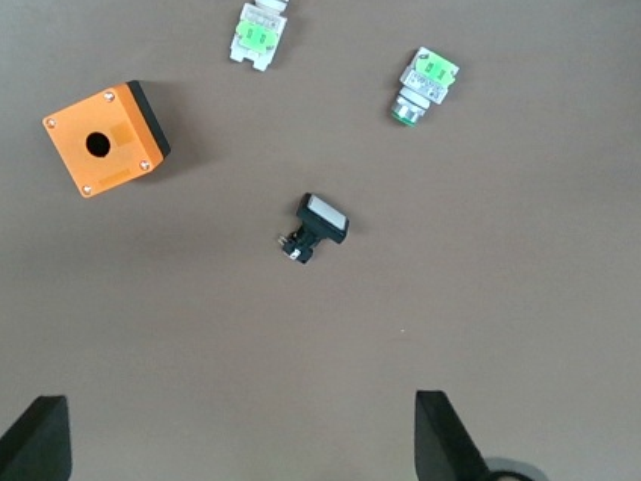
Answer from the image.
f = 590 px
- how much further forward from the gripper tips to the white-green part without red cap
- 34.9 centimetres
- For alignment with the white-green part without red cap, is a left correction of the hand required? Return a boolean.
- false
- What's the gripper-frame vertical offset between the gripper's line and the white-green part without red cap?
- 12.2 centimetres up
